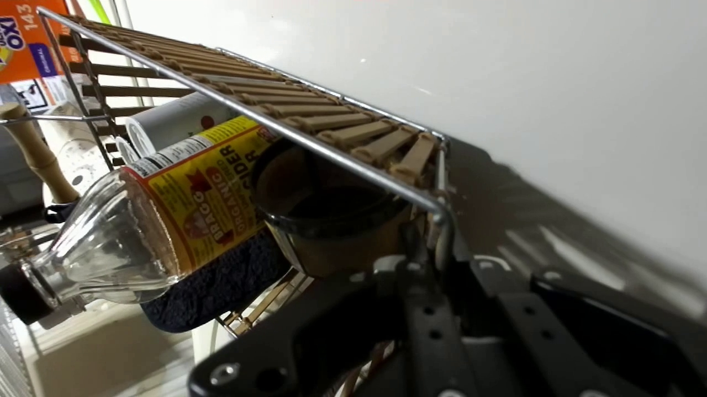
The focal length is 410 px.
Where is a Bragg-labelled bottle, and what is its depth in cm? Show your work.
Location: (163, 214)
Edges: (110, 172), (178, 280)
Size in pixels = √((178 - 110)² + (280 - 172)²) = 128 px
Physical size ≈ 6.8 cm
Depth = focal length × physical size / size in pixels = 410 × 6.8 / 128 = 21.8 cm
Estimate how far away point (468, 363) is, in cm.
7.9
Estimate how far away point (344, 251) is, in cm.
18.7
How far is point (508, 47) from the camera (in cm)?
19.8
